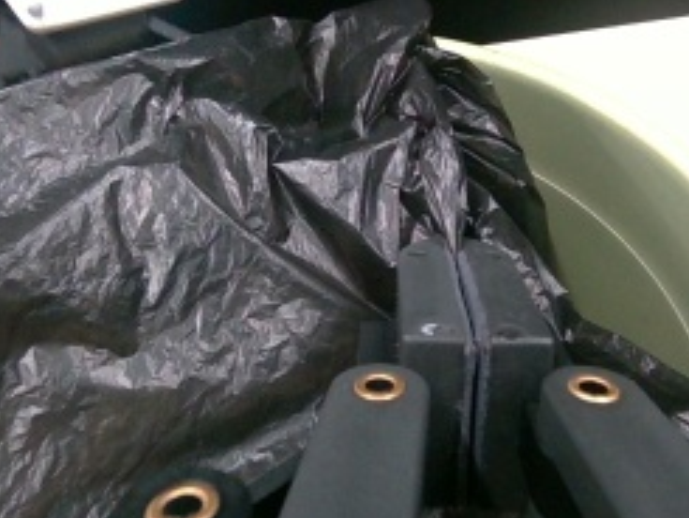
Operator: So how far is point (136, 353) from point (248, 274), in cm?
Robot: 2.7 centimeters
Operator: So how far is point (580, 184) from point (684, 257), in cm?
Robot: 3.9 centimeters
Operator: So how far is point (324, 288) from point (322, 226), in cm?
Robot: 1.9 centimeters
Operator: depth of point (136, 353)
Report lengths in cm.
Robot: 12.1 centimeters
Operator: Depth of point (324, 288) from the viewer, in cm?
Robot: 12.9 centimeters
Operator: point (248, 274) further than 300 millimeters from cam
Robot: no
